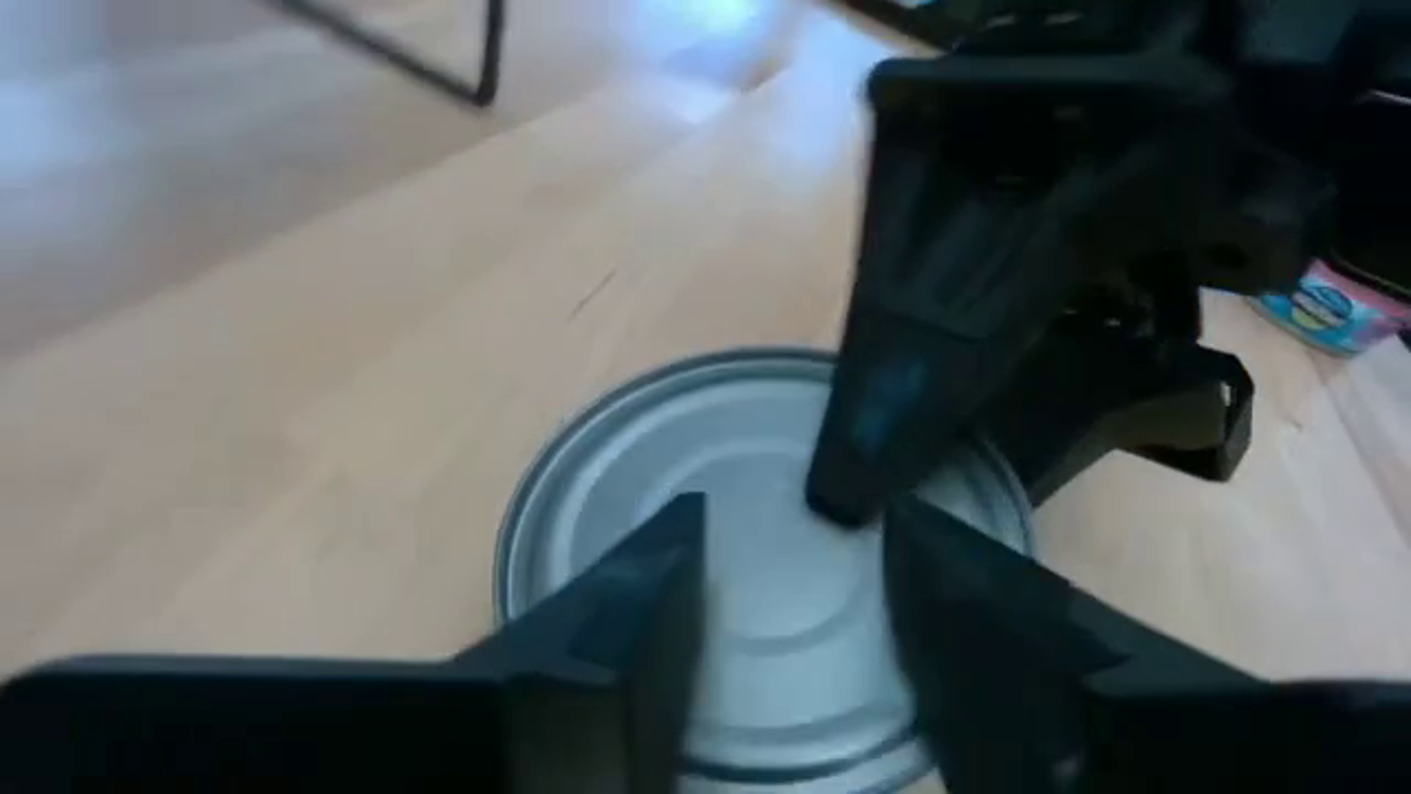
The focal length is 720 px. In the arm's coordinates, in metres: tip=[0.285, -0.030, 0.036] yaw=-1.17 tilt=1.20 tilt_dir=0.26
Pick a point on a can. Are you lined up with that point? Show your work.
Can: pixel (801, 726)
Where the gripper would land if it went straight down: (777, 529)
Error right in the image ~ 0.002 m
Error up in the image ~ -0.029 m
Image right, in the arm's axes = (cos(yaw), sin(yaw)) = (cos(-1.17), sin(-1.17)) = (0.390, -0.921)
Image up, in the arm's axes = (-sin(yaw), cos(yaw)) = (0.921, 0.390)
Move = error right * image right + error up * image up = 0.002 * (0.390, -0.921) + (-0.029) * (0.921, 0.390) = (-0.026, -0.013) m
Target = tip + move = (0.285, -0.030) + (-0.026, -0.013) = (0.259, -0.043) m
Distance to move = sqrt((-0.026)**2 + (-0.013)**2) = 0.029 m
Lined up (within 0.02 m)? 0.029 >= 0.02, so no
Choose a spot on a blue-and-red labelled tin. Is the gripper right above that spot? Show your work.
Blue-and-red labelled tin: pixel (1334, 312)
Where the gripper would land if it went straight down: (777, 529)
Error right in the image ~ 0.343 m
Error up in the image ~ 0.239 m
Image right, in the arm's axes = (cos(yaw), sin(yaw)) = (cos(-1.17), sin(-1.17)) = (0.390, -0.921)
Image up, in the arm's axes = (-sin(yaw), cos(yaw)) = (0.921, 0.390)
Move = error right * image right + error up * image up = 0.343 * (0.390, -0.921) + 0.239 * (0.921, 0.390) = (0.354, -0.223) m
Target = tip + move = (0.285, -0.030) + (0.354, -0.223) = (0.639, -0.253) m
Distance to move = sqrt(0.354**2 + (-0.223)**2) = 0.418 m
Lined up (within 0.02 m)? 0.418 >= 0.02, so no
